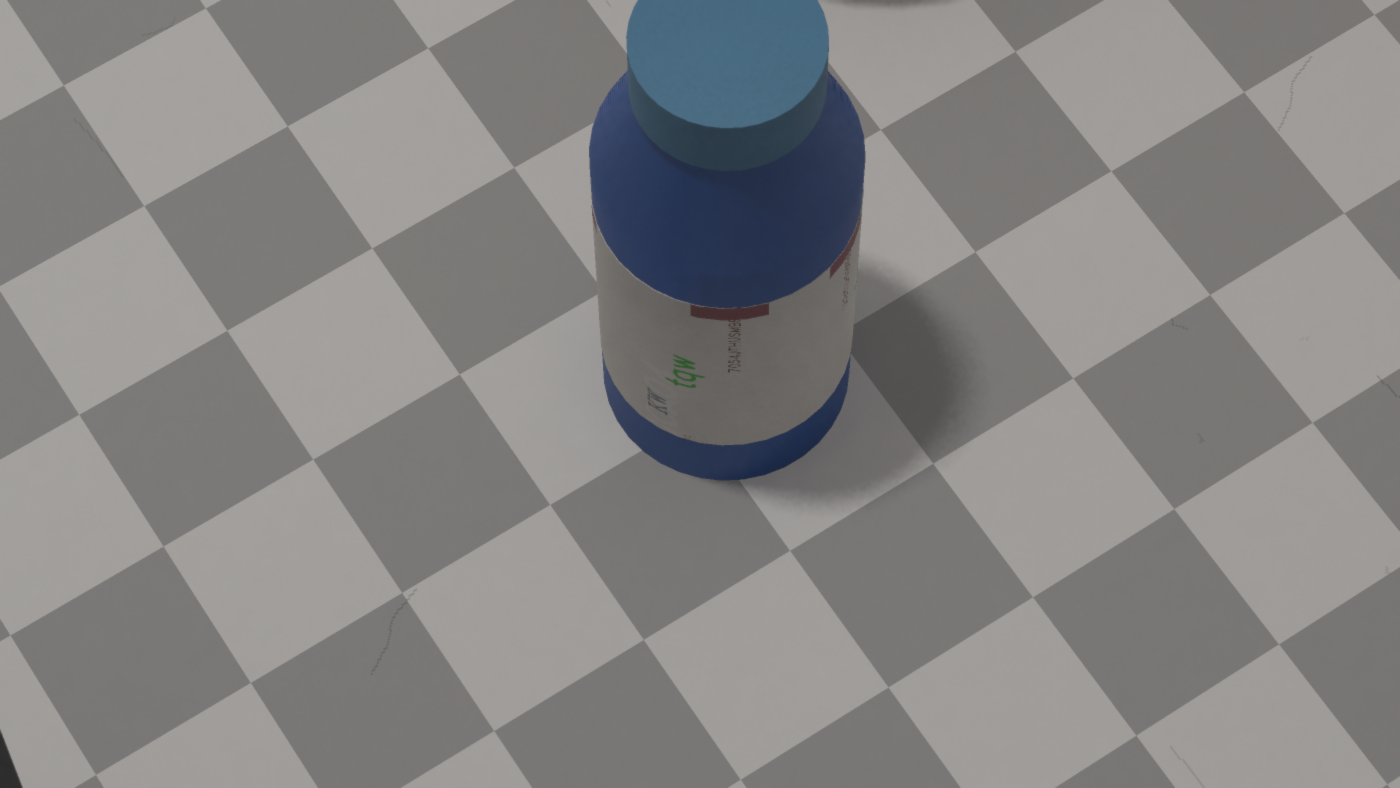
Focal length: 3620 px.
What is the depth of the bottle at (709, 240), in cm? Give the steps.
Actual size ≈ 4.2 cm
Edge pixels: (594, 240), (859, 240)
Size in the image = 859 - 594 = 265 px
Distance from the camera = focal length · actual size / size in the image = 3620 · 4.2 / 265 = 57.4 cm
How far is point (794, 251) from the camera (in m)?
0.556
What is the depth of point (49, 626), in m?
0.615
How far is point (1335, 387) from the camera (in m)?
0.633
